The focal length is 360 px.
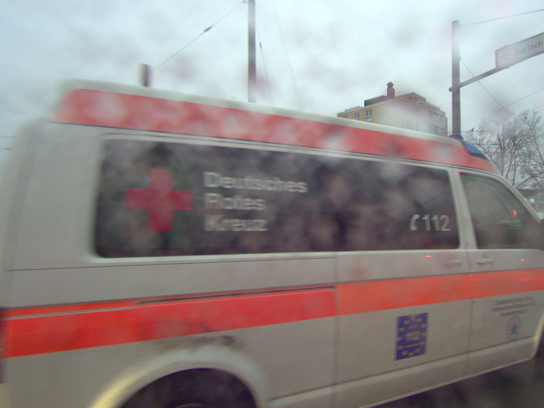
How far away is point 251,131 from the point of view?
2.08 m

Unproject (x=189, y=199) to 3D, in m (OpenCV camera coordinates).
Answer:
(-0.37, -0.02, 1.70)

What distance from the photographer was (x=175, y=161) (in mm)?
1734

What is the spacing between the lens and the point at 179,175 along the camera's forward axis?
1.70 metres

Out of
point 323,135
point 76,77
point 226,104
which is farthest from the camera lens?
point 323,135

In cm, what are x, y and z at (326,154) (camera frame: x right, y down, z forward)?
(35, -30, 229)

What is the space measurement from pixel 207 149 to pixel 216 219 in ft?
1.46

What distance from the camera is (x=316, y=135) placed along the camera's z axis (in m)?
2.27

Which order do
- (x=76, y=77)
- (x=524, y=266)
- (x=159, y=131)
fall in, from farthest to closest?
(x=524, y=266), (x=76, y=77), (x=159, y=131)

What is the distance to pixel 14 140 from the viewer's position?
1.64 meters

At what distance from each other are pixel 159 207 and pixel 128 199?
226 mm

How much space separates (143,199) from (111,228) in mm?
312

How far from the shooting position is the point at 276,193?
2.03m

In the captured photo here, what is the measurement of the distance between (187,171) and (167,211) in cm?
22

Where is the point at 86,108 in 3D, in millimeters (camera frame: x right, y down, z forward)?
(-858, -427, 1775)

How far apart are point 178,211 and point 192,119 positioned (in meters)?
0.50

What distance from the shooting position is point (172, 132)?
5.56 ft

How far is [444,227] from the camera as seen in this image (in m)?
2.56

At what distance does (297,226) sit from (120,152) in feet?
3.25

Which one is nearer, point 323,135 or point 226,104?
point 226,104

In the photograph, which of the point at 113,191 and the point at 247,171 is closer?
the point at 113,191

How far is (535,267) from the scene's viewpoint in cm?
297

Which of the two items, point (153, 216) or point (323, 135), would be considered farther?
point (323, 135)
